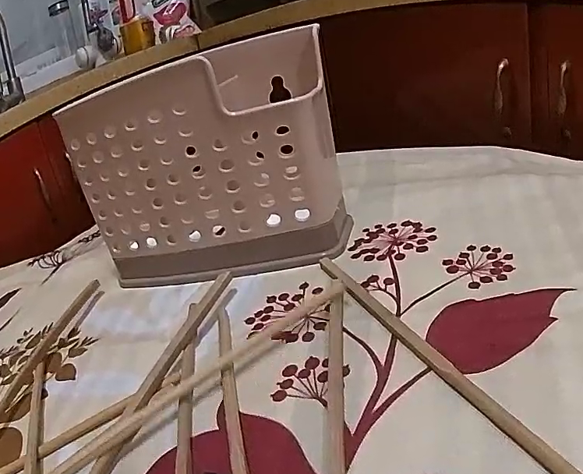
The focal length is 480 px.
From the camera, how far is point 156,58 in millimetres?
933

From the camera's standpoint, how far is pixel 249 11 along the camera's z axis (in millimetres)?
1045

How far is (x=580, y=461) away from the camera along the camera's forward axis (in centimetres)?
13.3

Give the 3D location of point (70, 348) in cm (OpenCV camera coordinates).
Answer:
(-15.9, 6.6, 30.6)

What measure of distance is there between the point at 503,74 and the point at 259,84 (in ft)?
1.24

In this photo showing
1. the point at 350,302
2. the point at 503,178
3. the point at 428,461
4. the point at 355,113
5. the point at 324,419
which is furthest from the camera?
the point at 355,113

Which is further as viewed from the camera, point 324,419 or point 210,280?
point 210,280

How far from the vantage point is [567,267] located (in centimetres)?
23.6

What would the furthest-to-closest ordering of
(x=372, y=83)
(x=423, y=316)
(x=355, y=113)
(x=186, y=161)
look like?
1. (x=355, y=113)
2. (x=372, y=83)
3. (x=186, y=161)
4. (x=423, y=316)

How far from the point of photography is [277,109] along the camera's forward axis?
26.7 centimetres

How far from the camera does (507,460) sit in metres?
0.14

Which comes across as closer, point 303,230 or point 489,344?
point 489,344

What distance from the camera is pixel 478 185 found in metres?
0.36

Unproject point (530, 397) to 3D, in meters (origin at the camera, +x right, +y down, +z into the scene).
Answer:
(0.095, 0.063, 0.166)

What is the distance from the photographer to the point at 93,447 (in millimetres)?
213

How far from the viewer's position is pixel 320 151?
0.950 ft

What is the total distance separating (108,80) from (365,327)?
838mm

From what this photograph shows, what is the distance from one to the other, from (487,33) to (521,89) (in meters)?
0.09

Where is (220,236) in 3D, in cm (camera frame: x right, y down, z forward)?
(-4.7, -0.1, 31.5)

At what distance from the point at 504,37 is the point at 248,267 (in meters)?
0.44

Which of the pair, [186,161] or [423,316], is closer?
[423,316]

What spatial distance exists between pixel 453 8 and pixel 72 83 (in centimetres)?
66.9

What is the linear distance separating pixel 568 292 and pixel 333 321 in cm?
12.6
